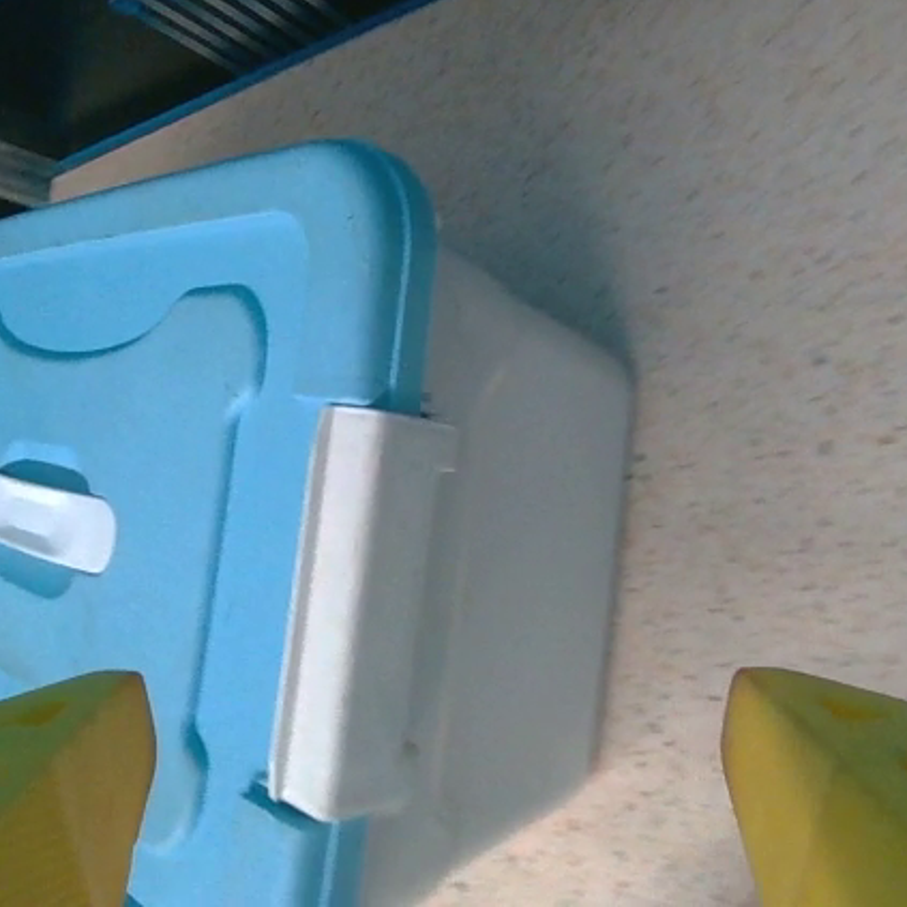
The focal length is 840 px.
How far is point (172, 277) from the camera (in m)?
0.262
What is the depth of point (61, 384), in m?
0.302
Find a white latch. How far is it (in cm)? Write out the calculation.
Position in the image: (342, 757)
Edge pixels: (332, 821), (390, 415)
Size in pixels = √((390 − 332)² + (821 − 415)²) = 410 px
Actual size ≈ 9.2 cm
Distance = focal length × actual size / size in pixels = 840 × 9.2 / 410 = 18.8 cm
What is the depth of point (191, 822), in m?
0.214
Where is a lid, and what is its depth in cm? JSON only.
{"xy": [131, 354], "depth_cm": 27.1}
